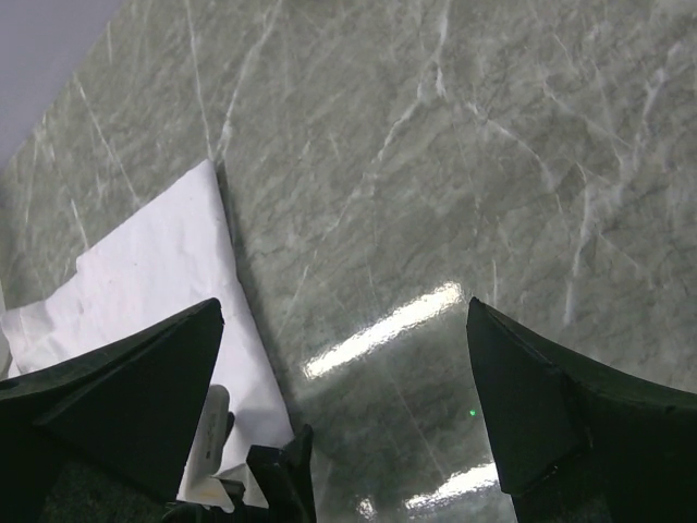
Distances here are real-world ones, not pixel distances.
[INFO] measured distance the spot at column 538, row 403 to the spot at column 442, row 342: 8 inches.
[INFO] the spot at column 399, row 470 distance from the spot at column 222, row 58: 16 inches.
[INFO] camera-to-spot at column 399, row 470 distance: 12 inches.
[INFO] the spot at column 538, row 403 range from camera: 4 inches.
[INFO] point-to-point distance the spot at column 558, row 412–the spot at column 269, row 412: 12 inches.
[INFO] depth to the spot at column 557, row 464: 3 inches.
